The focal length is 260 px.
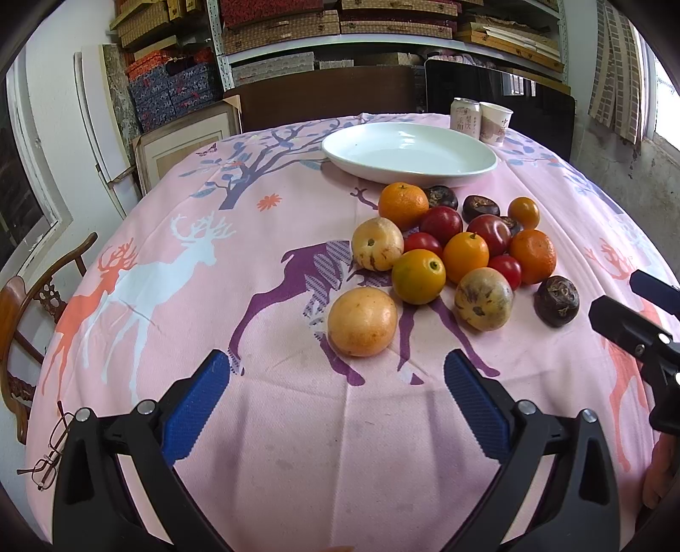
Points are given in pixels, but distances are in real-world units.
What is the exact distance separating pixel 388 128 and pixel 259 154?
243 mm

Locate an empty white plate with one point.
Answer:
(468, 169)

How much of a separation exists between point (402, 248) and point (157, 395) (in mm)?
209

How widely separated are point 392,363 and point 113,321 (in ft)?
0.812

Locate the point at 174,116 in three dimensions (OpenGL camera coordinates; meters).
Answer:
(-0.878, 0.890, -1.008)

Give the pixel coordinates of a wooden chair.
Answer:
(22, 304)

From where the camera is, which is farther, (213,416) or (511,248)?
(511,248)

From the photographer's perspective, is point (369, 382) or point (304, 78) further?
point (304, 78)

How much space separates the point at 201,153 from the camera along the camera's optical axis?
1.765 feet

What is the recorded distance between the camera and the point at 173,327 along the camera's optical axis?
0.179 m

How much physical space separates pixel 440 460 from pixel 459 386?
5.3 centimetres

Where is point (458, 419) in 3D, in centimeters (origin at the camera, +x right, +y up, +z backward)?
(6.8, -7.8, -11.9)

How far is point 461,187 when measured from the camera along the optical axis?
292 mm

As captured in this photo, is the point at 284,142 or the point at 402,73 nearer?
the point at 284,142

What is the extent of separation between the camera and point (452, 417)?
0.397 ft

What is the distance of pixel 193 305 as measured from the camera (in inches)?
7.69

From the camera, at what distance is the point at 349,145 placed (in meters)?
0.388

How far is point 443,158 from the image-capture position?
35.2 cm

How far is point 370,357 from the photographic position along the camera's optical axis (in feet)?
0.510
